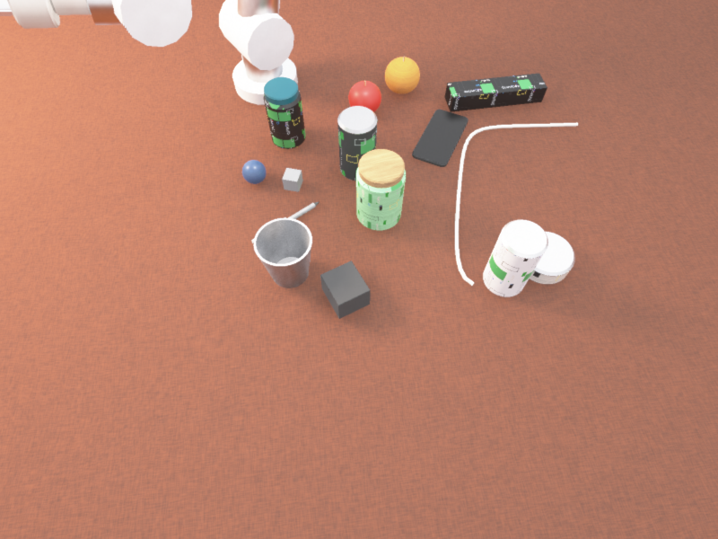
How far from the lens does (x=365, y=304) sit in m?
0.737

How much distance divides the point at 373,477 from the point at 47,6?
750 mm

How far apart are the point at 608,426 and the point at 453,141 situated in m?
0.559

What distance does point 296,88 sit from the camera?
0.831 m

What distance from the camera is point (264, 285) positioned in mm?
764

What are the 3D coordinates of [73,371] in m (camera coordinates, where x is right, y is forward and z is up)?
(-0.416, 0.690, -0.148)

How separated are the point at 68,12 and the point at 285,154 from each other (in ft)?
1.280

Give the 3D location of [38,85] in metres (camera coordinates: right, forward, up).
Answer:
(-0.688, 1.017, 0.393)

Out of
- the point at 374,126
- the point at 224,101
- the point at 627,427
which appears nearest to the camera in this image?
the point at 627,427

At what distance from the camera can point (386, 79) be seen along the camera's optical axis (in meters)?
0.975

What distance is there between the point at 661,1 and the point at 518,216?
823mm

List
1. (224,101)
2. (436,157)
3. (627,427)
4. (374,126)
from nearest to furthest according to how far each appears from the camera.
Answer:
(627,427), (374,126), (436,157), (224,101)

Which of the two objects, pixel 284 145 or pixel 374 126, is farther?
pixel 284 145

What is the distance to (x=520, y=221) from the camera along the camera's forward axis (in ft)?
2.227

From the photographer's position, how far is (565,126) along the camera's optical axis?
0.951 metres

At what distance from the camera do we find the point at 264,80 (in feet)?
3.160

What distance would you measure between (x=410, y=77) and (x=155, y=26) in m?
0.483

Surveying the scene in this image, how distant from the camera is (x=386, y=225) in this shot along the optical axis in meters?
0.803

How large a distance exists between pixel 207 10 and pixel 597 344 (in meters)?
1.136

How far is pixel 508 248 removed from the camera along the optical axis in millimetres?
658

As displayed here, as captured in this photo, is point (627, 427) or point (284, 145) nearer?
point (627, 427)

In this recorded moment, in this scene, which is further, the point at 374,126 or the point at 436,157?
the point at 436,157

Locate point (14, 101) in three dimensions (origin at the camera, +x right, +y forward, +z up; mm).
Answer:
(-718, 990, 349)
